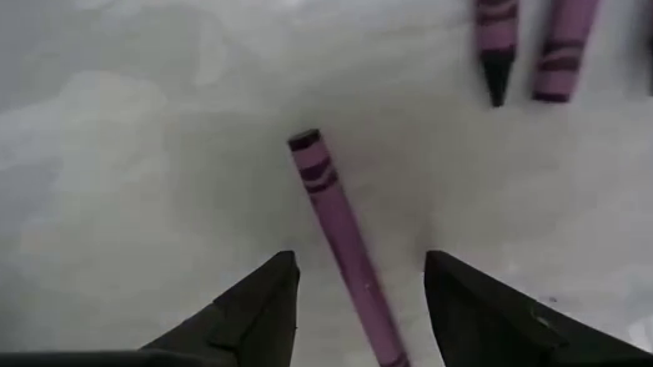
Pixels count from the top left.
The range from the camera to the spot at pixel (137, 189) is 90 millimeters.
The spot at pixel (260, 88) has a depth from the camera of 84 millimeters.
As for the spot at pixel (377, 53) and the spot at pixel (400, 307), the farther away is the spot at pixel (400, 307).
The camera's distance to the spot at pixel (4, 281) comes out to 95 millimeters.
